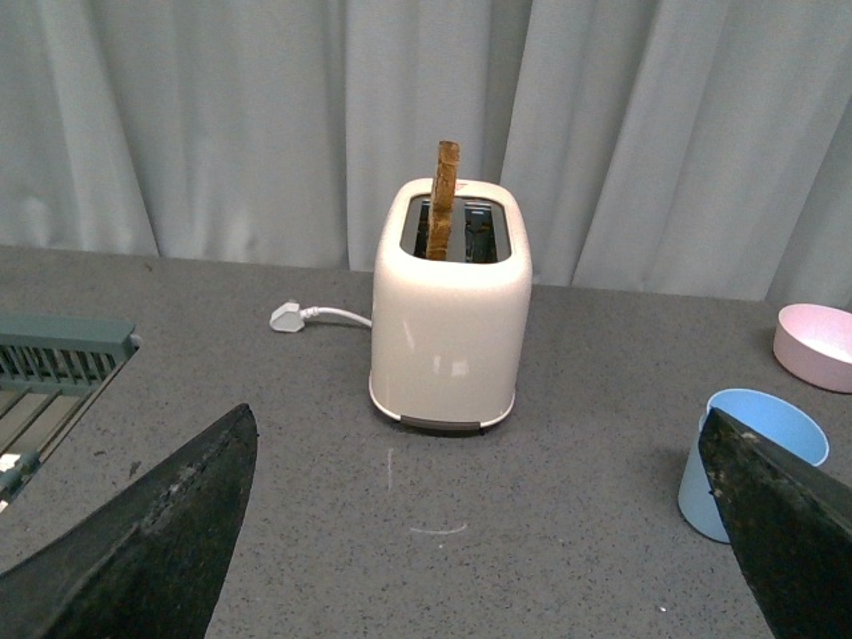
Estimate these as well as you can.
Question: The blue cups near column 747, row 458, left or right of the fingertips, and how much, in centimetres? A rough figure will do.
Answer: 4 cm right.

